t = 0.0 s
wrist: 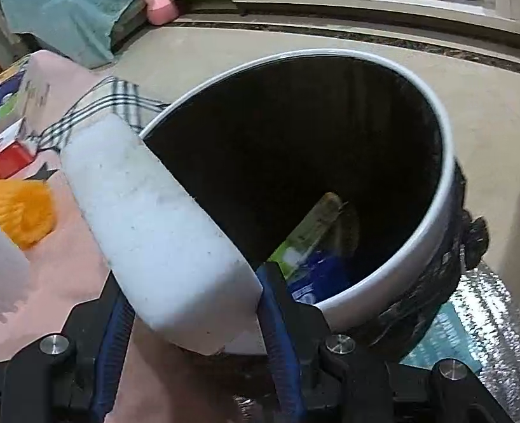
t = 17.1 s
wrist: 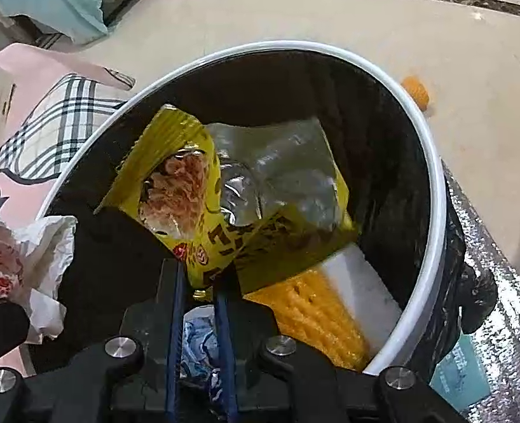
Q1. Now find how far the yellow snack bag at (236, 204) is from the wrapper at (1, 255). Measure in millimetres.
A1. ~92 millimetres

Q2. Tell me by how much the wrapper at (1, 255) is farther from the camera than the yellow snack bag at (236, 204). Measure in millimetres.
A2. ~26 millimetres

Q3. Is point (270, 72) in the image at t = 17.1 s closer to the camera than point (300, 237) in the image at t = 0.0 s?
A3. yes

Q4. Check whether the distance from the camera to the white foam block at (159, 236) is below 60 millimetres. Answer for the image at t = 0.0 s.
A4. no

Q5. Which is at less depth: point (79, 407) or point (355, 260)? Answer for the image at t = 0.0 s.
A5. point (79, 407)

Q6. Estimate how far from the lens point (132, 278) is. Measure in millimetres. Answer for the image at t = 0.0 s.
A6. ~90 millimetres

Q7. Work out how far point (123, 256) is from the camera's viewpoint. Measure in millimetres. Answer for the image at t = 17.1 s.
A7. ~210 millimetres

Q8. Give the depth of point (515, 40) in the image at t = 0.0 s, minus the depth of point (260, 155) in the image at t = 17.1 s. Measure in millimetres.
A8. 749 millimetres

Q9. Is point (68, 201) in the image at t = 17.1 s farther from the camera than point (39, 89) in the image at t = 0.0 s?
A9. no

